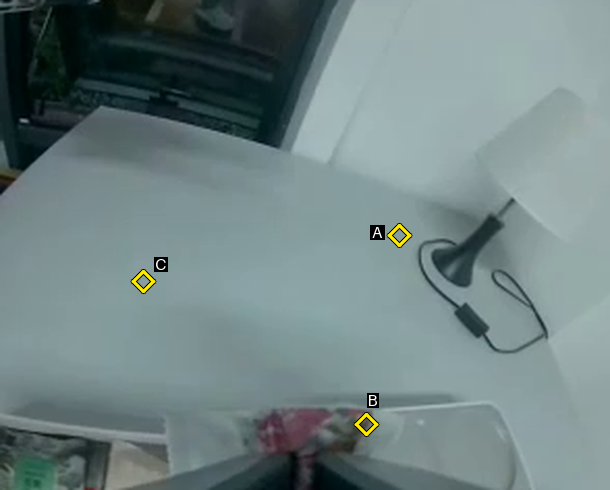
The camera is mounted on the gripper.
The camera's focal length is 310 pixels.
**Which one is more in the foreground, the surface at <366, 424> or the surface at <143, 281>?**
The surface at <366, 424>.

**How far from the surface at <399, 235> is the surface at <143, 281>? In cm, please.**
46.3 cm.

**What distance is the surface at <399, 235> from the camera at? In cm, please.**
60.4 cm.

